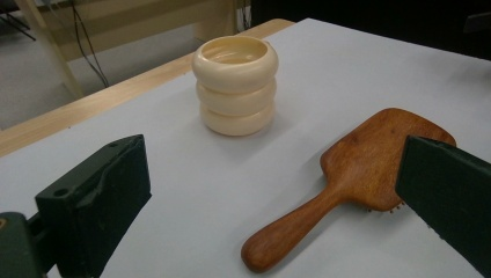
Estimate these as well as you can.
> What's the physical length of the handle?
About 10.0 cm.
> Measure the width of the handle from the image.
About 2.4 cm.
